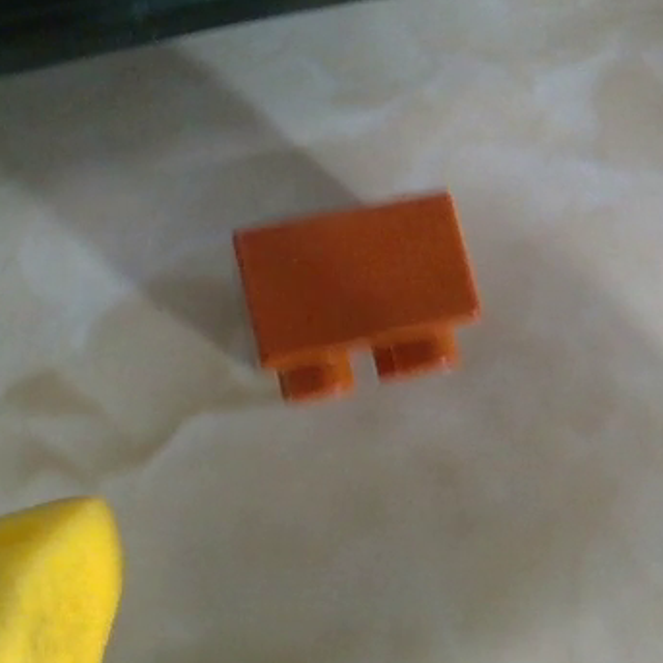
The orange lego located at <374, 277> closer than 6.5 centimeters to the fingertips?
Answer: yes
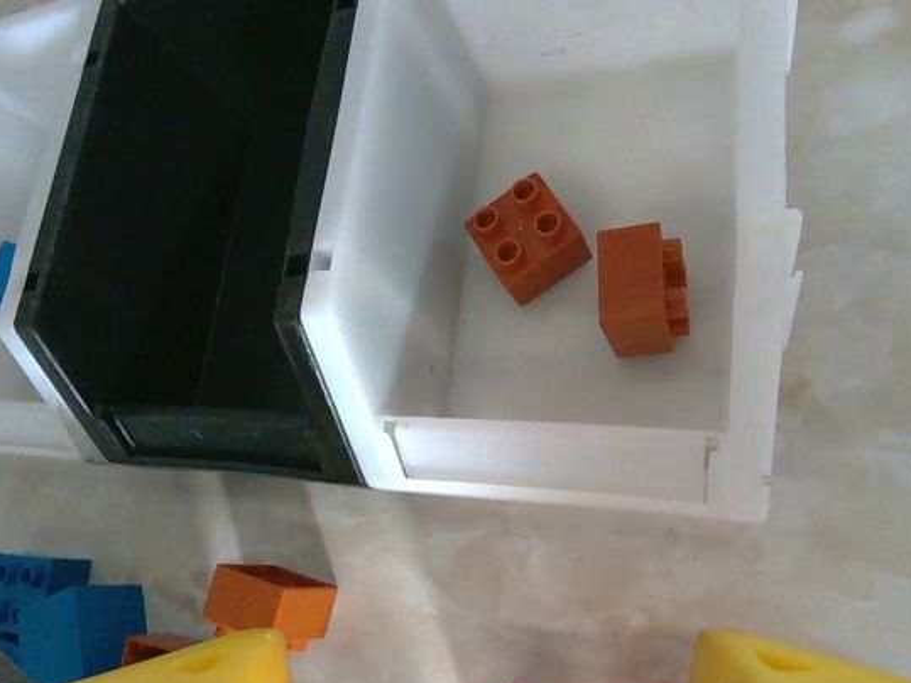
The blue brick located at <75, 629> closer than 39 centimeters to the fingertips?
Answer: yes
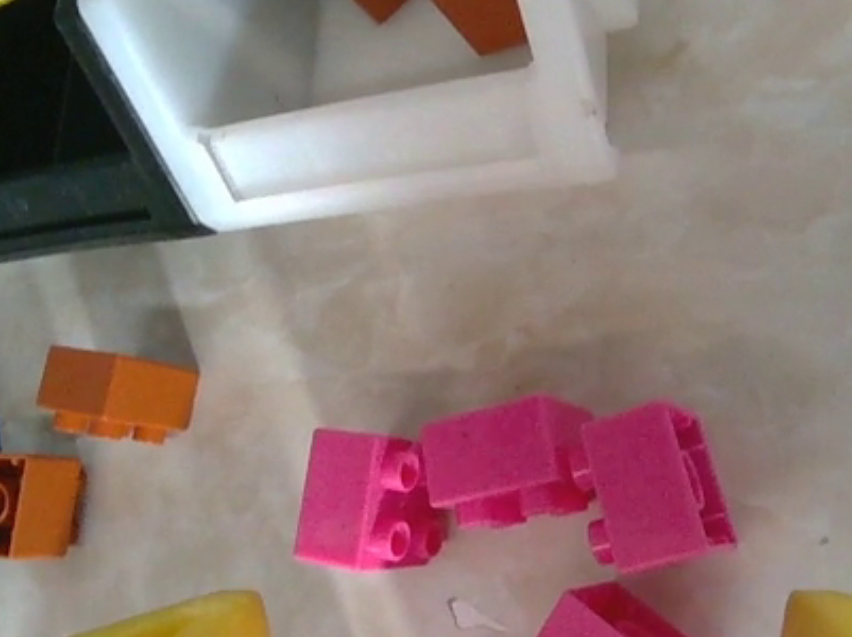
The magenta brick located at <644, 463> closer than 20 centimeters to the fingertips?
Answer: yes
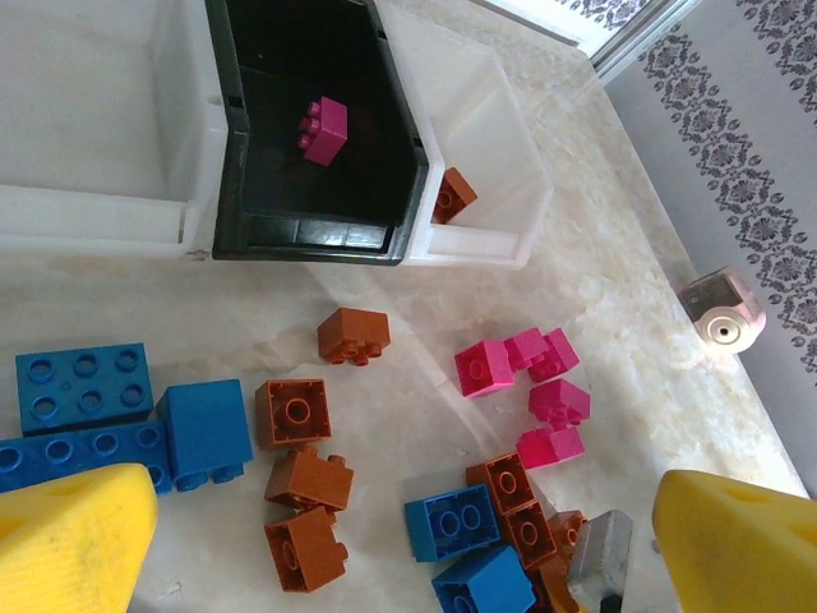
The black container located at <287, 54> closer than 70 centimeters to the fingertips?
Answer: yes
